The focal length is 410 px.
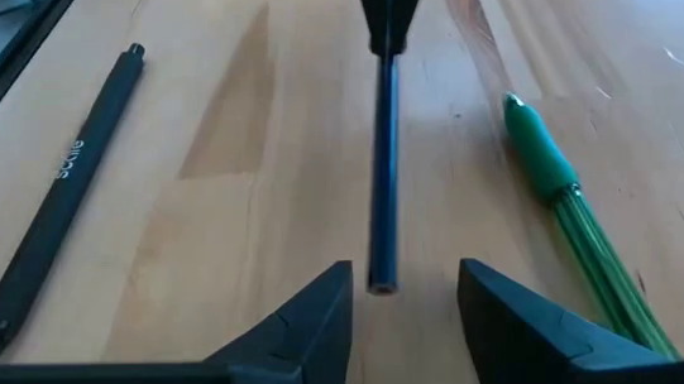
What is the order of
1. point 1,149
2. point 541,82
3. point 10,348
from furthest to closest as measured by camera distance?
point 1,149 > point 541,82 > point 10,348

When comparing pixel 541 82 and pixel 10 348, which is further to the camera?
pixel 541 82

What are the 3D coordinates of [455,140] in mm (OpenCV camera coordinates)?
(40, -18, 141)

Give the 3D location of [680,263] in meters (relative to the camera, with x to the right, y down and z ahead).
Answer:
(0.090, 0.019, 0.101)

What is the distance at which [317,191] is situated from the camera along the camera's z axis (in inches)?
5.44

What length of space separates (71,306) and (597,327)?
0.141 m

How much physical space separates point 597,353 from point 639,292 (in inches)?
2.09

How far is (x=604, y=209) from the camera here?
0.115 meters

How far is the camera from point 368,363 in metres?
0.102

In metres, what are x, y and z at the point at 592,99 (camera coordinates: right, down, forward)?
(0.089, -0.033, 0.141)

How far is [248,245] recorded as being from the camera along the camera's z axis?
0.130 metres

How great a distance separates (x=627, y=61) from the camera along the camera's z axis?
148 millimetres

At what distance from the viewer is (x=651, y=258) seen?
10.4cm

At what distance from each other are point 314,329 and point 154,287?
0.080 m

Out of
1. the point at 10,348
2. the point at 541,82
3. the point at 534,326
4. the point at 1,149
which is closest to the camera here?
the point at 534,326

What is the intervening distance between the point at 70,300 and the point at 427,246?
0.364 feet

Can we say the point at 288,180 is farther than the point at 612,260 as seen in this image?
Yes

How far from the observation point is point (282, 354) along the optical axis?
0.060m

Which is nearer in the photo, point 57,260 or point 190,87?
point 57,260

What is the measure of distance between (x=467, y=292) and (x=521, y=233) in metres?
0.032

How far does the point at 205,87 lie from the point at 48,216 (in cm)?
7.7

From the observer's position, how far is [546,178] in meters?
0.116

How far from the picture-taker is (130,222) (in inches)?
5.70
